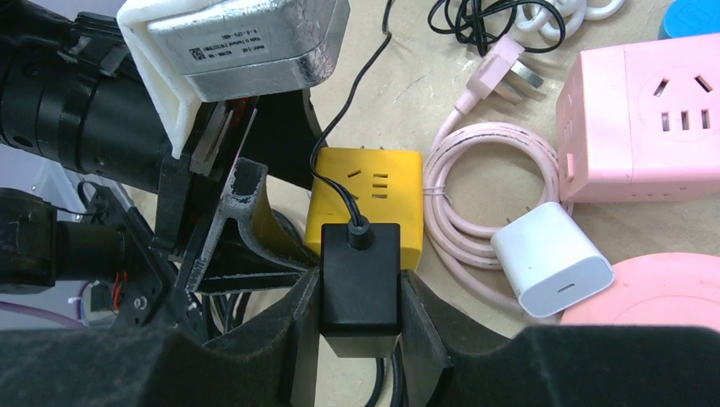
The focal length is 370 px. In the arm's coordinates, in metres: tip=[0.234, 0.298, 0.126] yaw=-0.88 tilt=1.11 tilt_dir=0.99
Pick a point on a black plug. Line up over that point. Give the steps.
Black plug: at (358, 271)
Spot straight below the gripper: (362, 273)
Offset right in the image ~ 0.003 m
Offset up in the image ~ 0.000 m
Image right, in the arm's axes = (cos(yaw), sin(yaw)) = (cos(-0.88), sin(-0.88)) = (0.637, -0.771)
Image up, in the arm's axes = (-sin(yaw), cos(yaw)) = (0.771, 0.637)
Move = offset right * image right + offset up * image up = 0.003 * (0.637, -0.771) + 0.000 * (0.771, 0.637) = (0.002, -0.002) m
Goal = tip + move = (0.234, 0.298) + (0.002, -0.002) = (0.236, 0.296) m
Distance to move = sqrt(0.002**2 + (-0.002)**2) = 0.003 m
Lined up to begin with (within 0.02 m)? 0.003 < 0.02, so yes
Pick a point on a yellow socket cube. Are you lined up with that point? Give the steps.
Yellow socket cube: at (385, 181)
Spot straight below the gripper: (362, 273)
Offset right in the image ~ -0.010 m, ignoring height (the point only appears right of the landing spot because of the viewpoint)
Offset up in the image ~ 0.050 m
Image right, in the arm's axes = (cos(yaw), sin(yaw)) = (cos(-0.88), sin(-0.88)) = (0.637, -0.771)
Image up, in the arm's axes = (-sin(yaw), cos(yaw)) = (0.771, 0.637)
Move = offset right * image right + offset up * image up = -0.010 * (0.637, -0.771) + 0.050 * (0.771, 0.637) = (0.032, 0.040) m
Goal = tip + move = (0.234, 0.298) + (0.032, 0.040) = (0.266, 0.338) m
Distance to move = sqrt(0.032**2 + 0.040**2) = 0.051 m
Lined up (within 0.02 m)? 0.051 >= 0.02, so no
